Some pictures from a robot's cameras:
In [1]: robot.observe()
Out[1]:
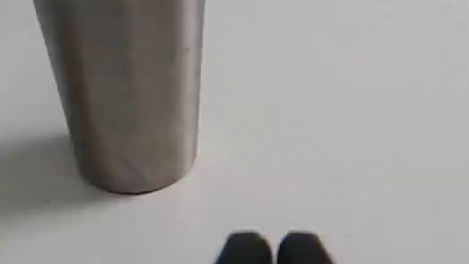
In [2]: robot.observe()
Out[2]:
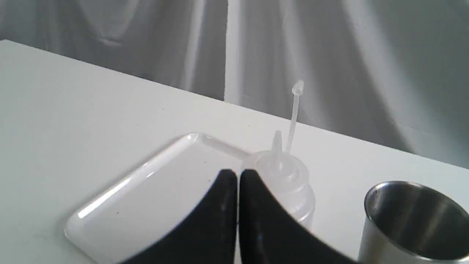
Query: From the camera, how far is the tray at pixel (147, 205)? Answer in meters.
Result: Roughly 0.438 meters.
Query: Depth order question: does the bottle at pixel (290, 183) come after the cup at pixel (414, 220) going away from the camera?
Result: Nope.
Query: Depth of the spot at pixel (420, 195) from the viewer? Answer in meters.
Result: Roughly 0.321 meters.
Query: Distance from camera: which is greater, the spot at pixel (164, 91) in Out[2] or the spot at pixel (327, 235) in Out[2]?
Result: The spot at pixel (164, 91) in Out[2].
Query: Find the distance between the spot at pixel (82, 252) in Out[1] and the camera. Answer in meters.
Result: Roughly 0.370 meters.
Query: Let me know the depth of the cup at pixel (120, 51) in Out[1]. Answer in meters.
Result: Roughly 0.348 meters.
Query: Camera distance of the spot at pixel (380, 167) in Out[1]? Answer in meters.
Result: Roughly 0.427 meters.
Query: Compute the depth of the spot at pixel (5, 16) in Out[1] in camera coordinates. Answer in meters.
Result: Roughly 0.556 meters.
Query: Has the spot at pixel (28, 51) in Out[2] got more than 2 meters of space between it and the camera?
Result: Nope.
